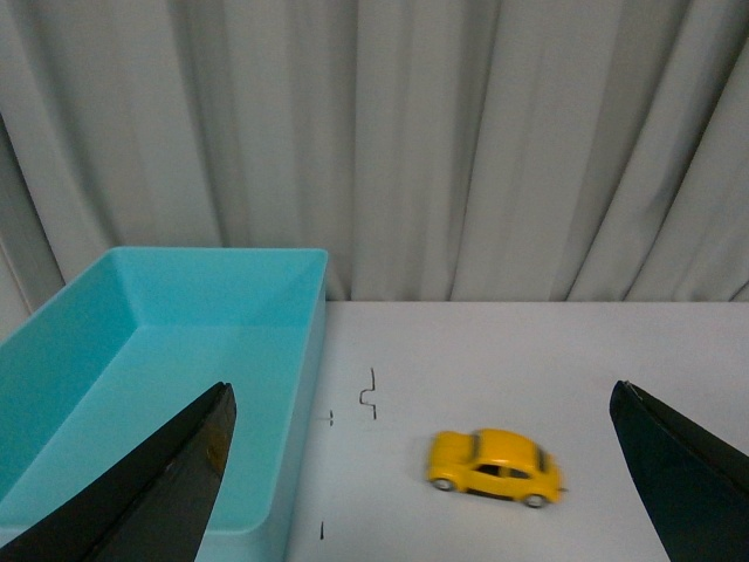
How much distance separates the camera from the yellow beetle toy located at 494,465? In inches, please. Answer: 14.0
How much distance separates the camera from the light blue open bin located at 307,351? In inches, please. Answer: 15.0
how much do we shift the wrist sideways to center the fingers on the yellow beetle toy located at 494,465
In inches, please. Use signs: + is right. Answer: 3.3
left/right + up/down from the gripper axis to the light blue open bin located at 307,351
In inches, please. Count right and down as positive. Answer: (-2.5, 6.6)
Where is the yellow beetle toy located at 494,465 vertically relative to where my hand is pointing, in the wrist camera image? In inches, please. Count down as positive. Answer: 8.9
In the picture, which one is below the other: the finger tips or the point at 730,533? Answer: the point at 730,533
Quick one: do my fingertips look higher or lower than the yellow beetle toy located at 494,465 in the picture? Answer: higher
